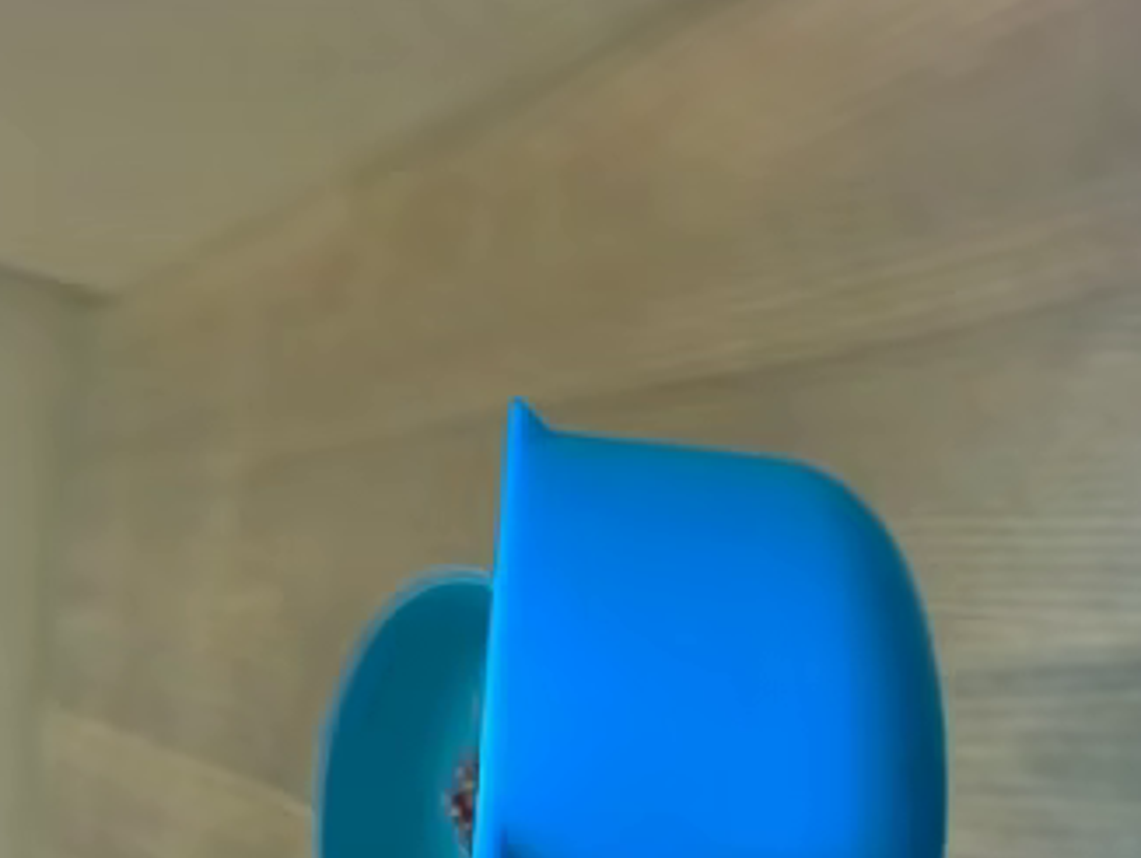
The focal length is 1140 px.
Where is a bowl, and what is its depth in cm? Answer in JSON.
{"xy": [404, 719], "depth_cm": 43.9}
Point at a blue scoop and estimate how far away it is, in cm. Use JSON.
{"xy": [712, 698], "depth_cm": 10.0}
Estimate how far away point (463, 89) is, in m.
0.57
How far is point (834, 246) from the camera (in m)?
0.40
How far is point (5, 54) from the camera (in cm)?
60.3
